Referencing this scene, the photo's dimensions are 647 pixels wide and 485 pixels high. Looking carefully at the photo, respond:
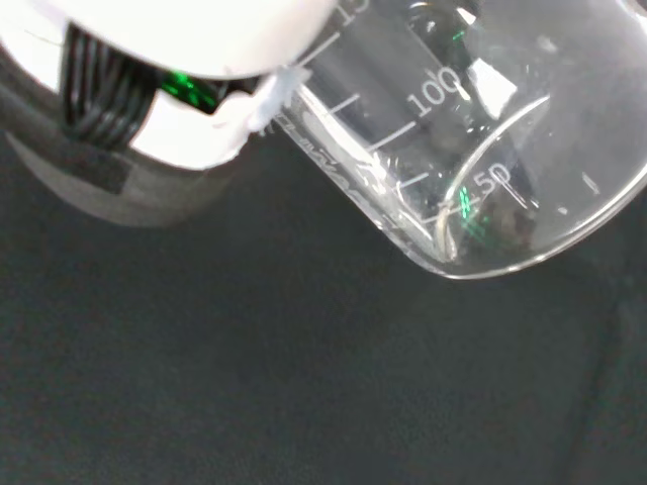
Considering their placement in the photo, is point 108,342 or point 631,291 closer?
point 108,342

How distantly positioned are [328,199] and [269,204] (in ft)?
0.080

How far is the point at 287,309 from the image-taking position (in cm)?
23.5

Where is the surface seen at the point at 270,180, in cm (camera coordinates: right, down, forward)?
(-2.2, -2.5, 24.3)

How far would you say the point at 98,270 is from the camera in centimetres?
21.7

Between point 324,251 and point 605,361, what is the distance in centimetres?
13.6

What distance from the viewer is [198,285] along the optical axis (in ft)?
0.743

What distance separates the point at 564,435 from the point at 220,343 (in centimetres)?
14.9

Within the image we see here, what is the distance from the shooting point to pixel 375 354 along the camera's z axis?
9.53 inches

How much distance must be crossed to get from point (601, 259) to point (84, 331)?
0.220m

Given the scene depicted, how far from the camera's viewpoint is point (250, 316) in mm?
230

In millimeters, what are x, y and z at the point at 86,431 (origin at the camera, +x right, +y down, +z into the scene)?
(-79, 62, 205)

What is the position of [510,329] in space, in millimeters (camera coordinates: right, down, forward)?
(78, 37, 262)

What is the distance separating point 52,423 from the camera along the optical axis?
0.203m

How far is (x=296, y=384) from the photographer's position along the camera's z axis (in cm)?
23.0

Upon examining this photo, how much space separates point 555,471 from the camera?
0.255 meters

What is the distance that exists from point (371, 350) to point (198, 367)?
0.219ft

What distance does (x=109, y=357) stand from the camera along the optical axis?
0.212 m

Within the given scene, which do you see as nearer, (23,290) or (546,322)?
(23,290)

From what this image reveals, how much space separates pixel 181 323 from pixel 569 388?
0.540 ft
